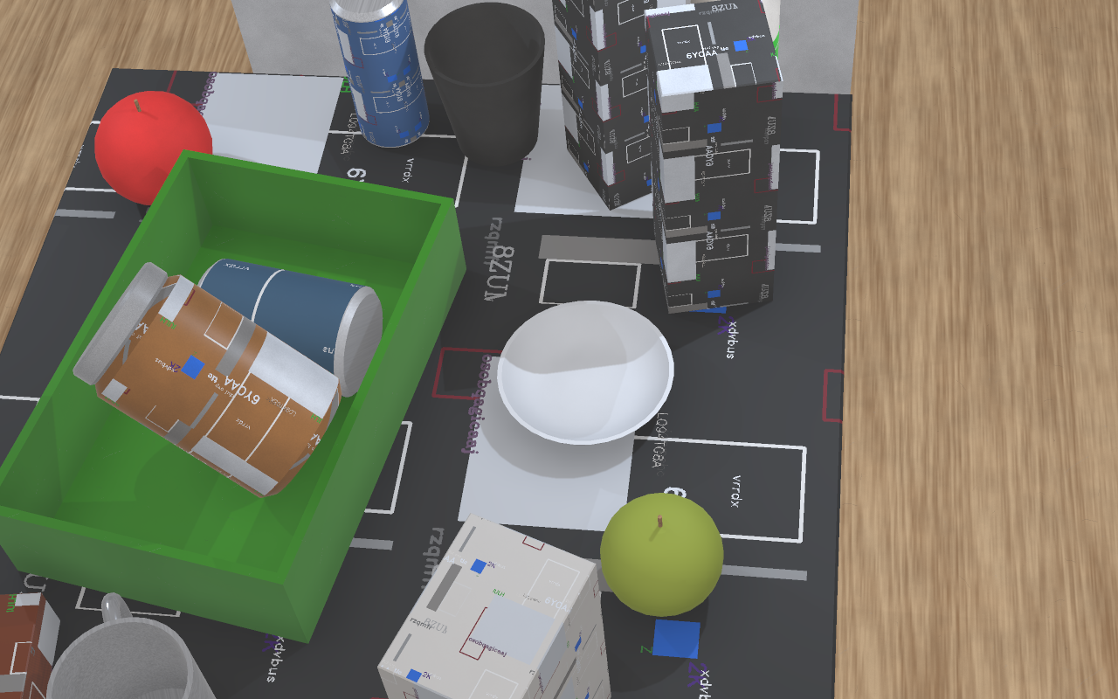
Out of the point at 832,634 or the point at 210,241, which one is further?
the point at 210,241

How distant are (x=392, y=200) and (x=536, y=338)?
0.14 m

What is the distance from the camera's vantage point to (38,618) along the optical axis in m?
1.00

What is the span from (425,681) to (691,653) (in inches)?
8.91

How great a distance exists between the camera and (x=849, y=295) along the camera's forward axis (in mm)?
2104

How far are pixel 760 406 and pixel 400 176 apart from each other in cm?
33.1

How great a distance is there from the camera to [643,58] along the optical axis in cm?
110.1

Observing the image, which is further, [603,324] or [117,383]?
[603,324]

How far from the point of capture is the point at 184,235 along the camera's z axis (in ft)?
3.87

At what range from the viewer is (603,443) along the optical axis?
108.6 cm

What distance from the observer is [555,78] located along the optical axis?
5.453 feet

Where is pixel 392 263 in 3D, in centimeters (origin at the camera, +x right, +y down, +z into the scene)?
(-11.8, -6.1, 118.5)

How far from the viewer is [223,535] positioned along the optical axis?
106.2 cm

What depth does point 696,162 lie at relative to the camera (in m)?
1.02

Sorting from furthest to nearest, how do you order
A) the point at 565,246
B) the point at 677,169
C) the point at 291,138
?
the point at 291,138 > the point at 565,246 > the point at 677,169

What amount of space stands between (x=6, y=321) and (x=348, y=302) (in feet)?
4.11

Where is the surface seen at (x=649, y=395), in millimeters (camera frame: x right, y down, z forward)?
(59, 30, 1094)
